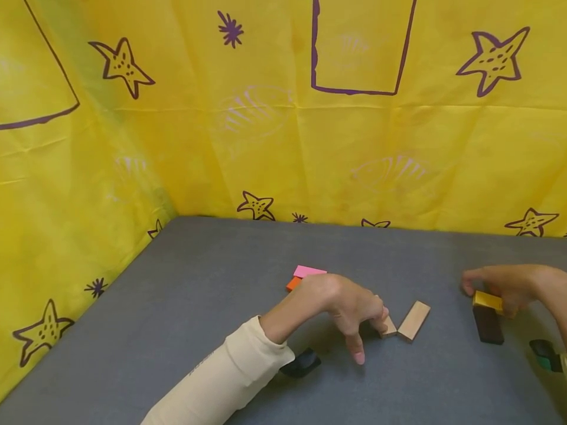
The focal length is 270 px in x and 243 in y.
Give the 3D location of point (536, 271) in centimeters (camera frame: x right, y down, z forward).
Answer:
(33.1, 8.7, 32.0)

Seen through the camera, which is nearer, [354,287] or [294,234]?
[354,287]

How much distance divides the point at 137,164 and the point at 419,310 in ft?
2.198

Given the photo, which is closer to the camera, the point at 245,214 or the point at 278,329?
the point at 278,329

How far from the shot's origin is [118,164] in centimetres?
61.6

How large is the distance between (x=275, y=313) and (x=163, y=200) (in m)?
0.536

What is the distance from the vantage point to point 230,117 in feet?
1.776

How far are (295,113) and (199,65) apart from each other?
0.181m

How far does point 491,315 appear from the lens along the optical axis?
0.410 metres

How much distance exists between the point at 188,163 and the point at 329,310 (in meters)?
0.478

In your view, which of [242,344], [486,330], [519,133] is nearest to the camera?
[242,344]

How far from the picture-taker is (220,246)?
638 mm

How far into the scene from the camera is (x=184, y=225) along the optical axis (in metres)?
0.736

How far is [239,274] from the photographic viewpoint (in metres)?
0.562

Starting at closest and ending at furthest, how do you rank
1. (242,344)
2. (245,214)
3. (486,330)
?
(242,344) < (486,330) < (245,214)

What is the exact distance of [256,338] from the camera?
0.321 m

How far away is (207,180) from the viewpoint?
26.02 inches

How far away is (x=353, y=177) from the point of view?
1.858 ft

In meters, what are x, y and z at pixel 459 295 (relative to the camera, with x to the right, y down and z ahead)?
(0.316, 0.166, 0.457)

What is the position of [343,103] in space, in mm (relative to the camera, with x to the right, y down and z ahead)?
(104, -210, 464)

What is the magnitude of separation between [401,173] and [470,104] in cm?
17.6

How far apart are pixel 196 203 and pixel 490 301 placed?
67.4cm

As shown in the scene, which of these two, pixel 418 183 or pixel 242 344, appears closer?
pixel 242 344
